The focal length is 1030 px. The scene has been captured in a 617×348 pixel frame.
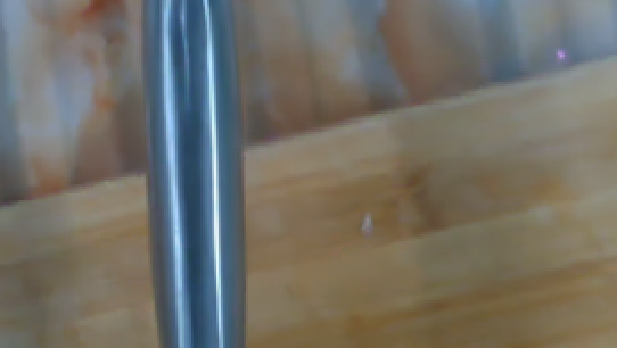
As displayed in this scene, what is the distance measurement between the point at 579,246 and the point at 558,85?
0.048 meters

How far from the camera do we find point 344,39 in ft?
1.088

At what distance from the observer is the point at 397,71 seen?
0.331m

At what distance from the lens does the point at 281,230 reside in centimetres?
30.5

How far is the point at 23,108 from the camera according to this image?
325 mm

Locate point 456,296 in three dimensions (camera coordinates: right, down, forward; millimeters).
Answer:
(43, 36, 304)

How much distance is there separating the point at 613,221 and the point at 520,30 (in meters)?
0.068

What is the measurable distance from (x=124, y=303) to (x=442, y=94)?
0.392 ft

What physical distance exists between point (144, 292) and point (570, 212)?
127mm

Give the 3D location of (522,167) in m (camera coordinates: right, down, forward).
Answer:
(0.063, -0.002, 0.311)

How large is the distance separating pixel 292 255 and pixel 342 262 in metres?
0.015

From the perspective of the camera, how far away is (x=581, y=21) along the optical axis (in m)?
0.335

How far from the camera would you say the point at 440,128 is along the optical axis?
31.2cm

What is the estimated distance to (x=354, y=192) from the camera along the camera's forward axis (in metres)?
0.308

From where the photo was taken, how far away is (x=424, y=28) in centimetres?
33.3

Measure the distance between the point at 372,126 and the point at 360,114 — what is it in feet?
0.059

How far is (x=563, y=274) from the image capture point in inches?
12.06

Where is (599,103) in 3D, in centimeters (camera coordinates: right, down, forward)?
(8.6, -2.1, 31.5)
